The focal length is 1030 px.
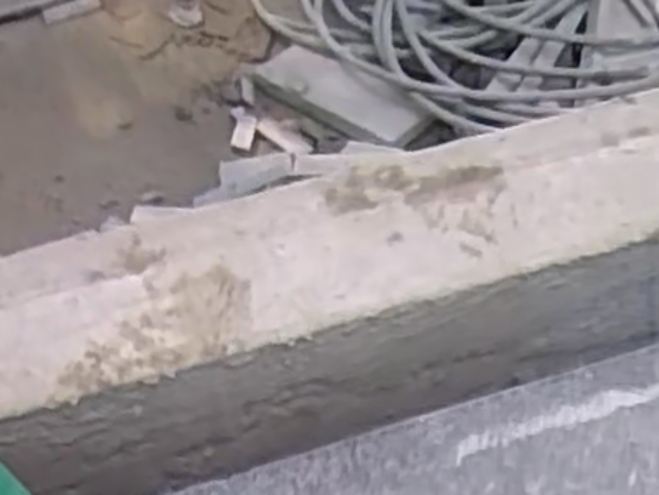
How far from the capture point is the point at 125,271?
1.919ft

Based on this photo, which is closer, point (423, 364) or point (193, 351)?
point (193, 351)

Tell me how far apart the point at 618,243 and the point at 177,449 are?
0.28 meters

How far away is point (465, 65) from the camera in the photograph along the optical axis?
3.194 feet

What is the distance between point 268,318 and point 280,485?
0.319ft

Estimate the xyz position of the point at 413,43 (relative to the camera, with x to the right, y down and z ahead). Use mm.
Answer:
(77, -190, 988)

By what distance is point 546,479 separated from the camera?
50.7 centimetres

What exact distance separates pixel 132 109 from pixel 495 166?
1.492ft

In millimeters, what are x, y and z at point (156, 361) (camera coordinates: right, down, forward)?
(-93, 61, 545)

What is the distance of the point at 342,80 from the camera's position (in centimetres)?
95.3

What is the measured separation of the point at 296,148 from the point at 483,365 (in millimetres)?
357

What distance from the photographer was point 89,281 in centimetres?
58.4

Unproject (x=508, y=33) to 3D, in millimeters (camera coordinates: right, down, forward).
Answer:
(162, -195, 979)

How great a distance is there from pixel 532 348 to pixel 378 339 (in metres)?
0.12

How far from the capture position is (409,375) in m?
0.61

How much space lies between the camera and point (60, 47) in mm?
1048

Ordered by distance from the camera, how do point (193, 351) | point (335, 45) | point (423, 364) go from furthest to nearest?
1. point (335, 45)
2. point (423, 364)
3. point (193, 351)

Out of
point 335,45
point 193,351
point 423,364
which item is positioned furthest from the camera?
point 335,45

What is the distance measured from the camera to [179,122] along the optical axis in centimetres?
96.5

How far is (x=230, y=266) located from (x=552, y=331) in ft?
0.66

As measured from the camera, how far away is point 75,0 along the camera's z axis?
1.09m
